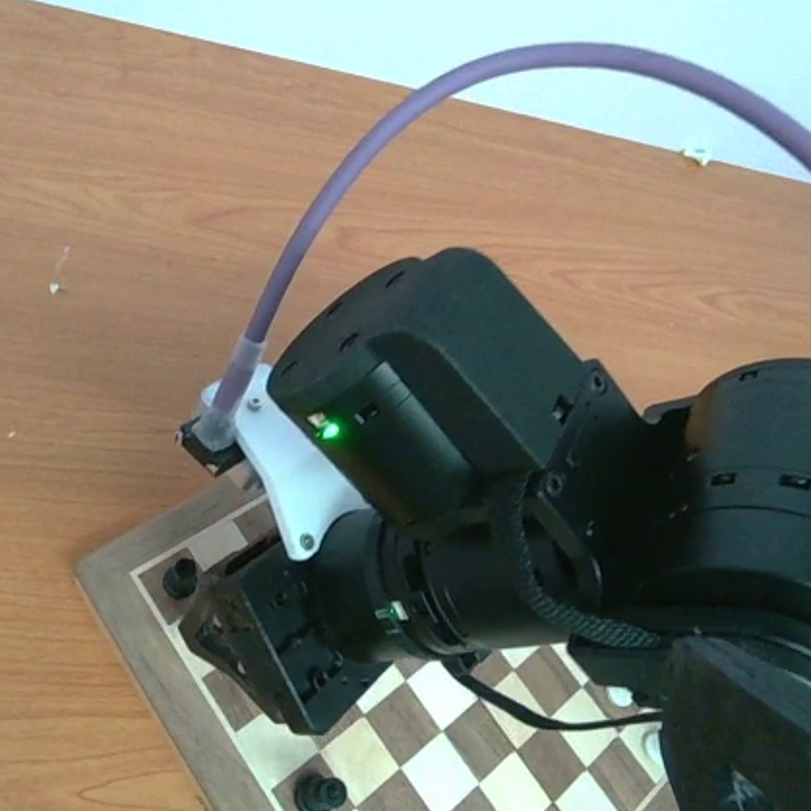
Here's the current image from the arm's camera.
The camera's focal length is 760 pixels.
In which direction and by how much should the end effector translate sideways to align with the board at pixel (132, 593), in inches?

Best guess: 3.6 in left.

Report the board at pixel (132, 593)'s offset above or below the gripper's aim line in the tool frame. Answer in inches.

Shift 6.8 in down.

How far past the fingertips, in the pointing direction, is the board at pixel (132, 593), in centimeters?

The board at pixel (132, 593): 23.6 cm.

